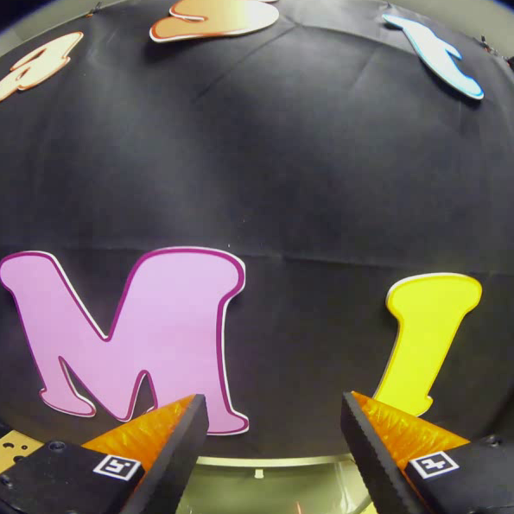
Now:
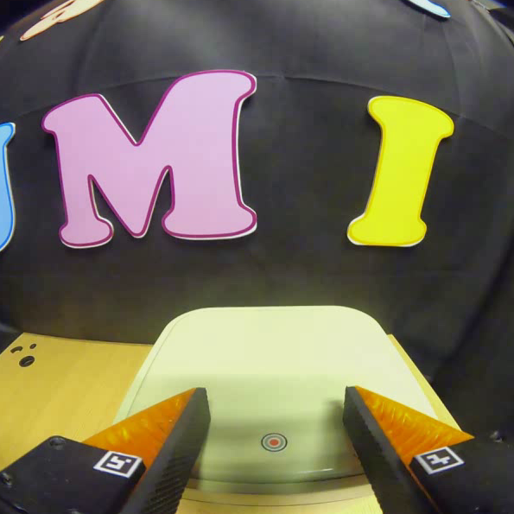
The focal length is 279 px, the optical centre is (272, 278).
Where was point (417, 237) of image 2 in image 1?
[421, 412]
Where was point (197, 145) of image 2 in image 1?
[176, 352]
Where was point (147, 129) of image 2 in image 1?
[114, 322]
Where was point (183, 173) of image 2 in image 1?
[163, 378]
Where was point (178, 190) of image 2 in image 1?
[159, 392]
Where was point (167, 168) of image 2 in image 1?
[144, 372]
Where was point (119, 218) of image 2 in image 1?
[100, 403]
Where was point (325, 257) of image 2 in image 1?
[323, 440]
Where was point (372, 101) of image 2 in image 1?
[393, 290]
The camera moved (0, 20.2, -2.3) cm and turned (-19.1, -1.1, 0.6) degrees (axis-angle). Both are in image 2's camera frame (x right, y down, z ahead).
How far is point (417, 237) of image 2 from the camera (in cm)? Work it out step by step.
Match in image 1: (421, 412)
Lens distortion: too large to triangulate
Estimated depth ≈ 44.6 cm
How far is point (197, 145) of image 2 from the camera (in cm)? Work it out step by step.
Match in image 1: (176, 352)
Lens distortion: too large to triangulate
Estimated depth ≈ 33.4 cm
